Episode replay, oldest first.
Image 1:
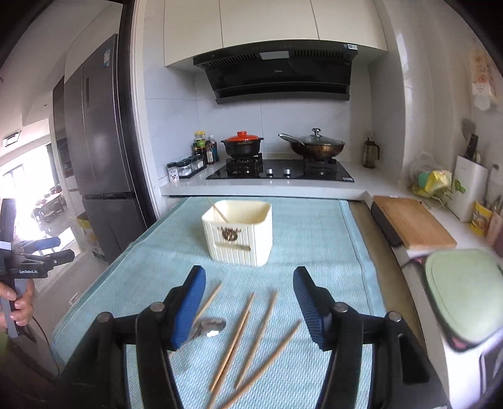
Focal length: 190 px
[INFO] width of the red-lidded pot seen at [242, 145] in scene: 0.21m
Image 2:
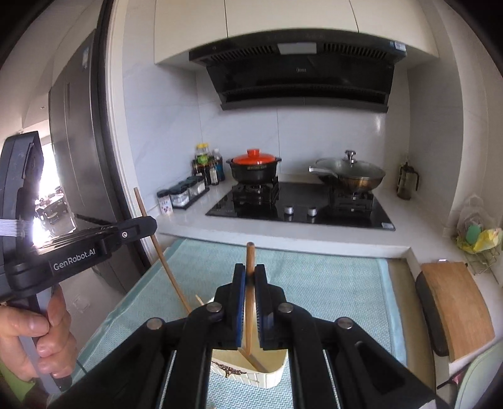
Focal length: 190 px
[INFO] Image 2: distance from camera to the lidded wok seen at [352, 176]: 0.62m
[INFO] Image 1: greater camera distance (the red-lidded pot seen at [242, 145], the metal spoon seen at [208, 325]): The red-lidded pot
